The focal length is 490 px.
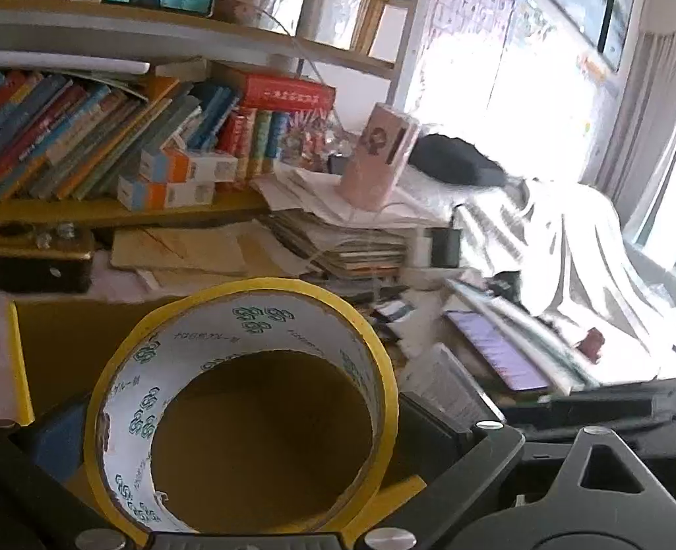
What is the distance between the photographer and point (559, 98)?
2181 mm

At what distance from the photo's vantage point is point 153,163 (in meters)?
0.680

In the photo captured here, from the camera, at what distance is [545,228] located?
1.893m

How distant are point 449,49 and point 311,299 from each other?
5.023 ft

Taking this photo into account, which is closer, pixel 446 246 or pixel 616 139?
pixel 446 246

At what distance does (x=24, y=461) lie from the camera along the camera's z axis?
7.0 cm

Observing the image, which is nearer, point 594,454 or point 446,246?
point 594,454

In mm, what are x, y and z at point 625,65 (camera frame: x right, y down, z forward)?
(2078, -1416, 2795)

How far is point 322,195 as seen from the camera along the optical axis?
782mm

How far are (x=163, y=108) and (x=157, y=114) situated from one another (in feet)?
0.044

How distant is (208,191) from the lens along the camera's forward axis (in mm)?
755

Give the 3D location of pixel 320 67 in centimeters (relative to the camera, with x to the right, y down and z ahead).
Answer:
(-2.6, -47.8, 107.1)

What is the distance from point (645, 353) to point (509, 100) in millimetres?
1333

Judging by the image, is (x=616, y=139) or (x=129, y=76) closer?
(x=129, y=76)

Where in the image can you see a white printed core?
(243, 409)

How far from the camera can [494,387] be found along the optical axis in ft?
1.758

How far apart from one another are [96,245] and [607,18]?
2.874m

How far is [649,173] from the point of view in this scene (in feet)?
10.286
